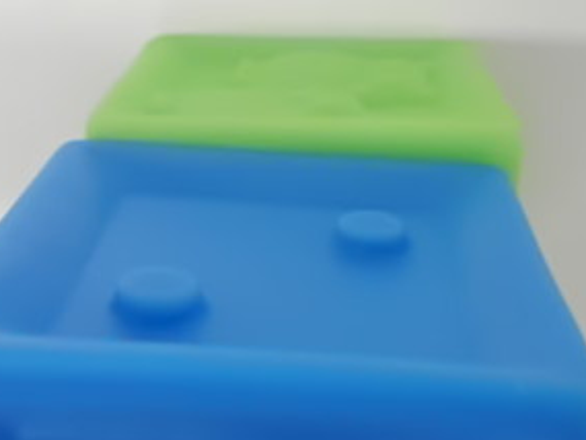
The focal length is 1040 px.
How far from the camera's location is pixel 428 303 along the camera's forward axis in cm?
9.3

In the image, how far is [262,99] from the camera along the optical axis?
141 mm

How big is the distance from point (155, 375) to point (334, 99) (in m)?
0.070

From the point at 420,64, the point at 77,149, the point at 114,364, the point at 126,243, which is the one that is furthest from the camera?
the point at 420,64

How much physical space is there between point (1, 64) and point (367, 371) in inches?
4.79

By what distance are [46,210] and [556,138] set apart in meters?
0.106

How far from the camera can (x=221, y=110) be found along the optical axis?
0.136 m

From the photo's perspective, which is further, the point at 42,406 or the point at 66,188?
the point at 66,188

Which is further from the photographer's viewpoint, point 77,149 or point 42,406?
point 77,149

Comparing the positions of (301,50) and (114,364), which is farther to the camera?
(301,50)

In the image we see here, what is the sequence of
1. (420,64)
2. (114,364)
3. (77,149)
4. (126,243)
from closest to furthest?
(114,364) < (126,243) < (77,149) < (420,64)

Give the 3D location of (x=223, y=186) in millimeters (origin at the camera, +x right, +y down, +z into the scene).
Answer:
(-8, -4, 117)

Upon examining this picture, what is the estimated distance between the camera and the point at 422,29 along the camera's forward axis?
17.7 centimetres

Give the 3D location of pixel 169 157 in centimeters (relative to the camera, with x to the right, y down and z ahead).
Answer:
(-1.5, -0.8, 12.4)

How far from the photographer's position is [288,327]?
87 mm

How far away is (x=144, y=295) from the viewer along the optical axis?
8.9 centimetres

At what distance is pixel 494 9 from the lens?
0.576 feet

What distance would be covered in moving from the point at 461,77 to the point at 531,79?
28 mm

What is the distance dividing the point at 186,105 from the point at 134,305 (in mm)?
53

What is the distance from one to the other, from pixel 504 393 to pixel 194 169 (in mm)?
53

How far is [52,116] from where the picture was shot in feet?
0.605

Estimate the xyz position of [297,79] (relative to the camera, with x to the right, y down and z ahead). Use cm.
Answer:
(0.1, -2.1, 15.3)

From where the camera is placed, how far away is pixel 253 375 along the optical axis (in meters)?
0.080
